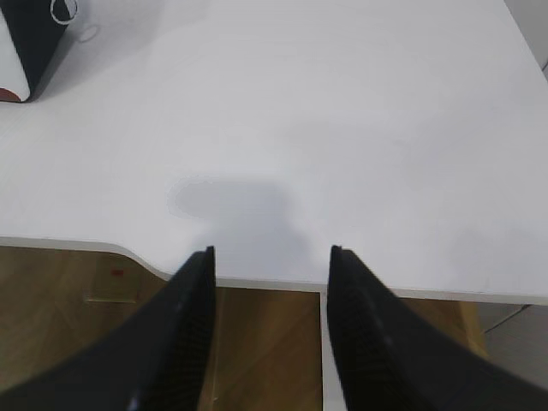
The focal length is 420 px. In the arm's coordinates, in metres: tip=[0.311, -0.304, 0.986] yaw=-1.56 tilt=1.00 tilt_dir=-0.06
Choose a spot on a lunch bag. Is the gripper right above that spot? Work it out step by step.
Lunch bag: at (30, 44)
Where the gripper would land: (235, 381)
Error right in the image ~ -0.197 m
Error up in the image ~ 0.278 m
Image right, in the arm's axes = (cos(yaw), sin(yaw)) = (cos(-1.56), sin(-1.56)) = (0.011, -1.000)
Image up, in the arm's axes = (-sin(yaw), cos(yaw)) = (1.000, 0.011)
Move = error right * image right + error up * image up = -0.197 * (0.011, -1.000) + 0.278 * (1.000, 0.011) = (0.276, 0.200) m
Target = tip + move = (0.311, -0.304) + (0.276, 0.200) = (0.587, -0.104) m
Length of the move = sqrt(0.276**2 + 0.200**2) = 0.341 m
Lined up (within 0.02 m)? 0.341 >= 0.02, so no
